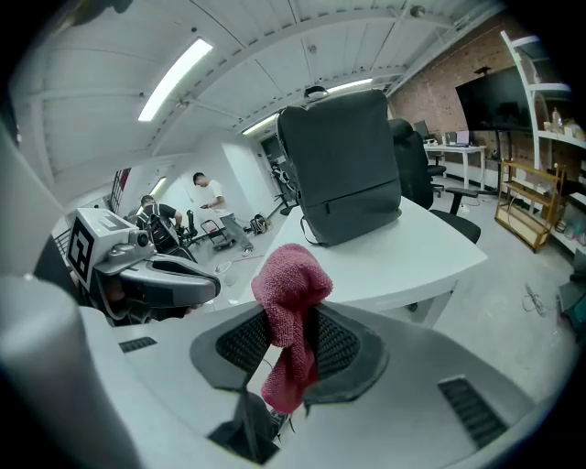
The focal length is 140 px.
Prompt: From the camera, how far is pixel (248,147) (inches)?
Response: 160.4

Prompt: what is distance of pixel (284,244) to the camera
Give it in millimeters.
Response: 559

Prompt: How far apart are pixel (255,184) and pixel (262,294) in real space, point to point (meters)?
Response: 4.279

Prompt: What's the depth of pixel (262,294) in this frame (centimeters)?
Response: 8.5

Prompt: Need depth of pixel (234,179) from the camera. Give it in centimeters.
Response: 323.1

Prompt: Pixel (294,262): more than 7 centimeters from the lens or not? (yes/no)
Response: yes

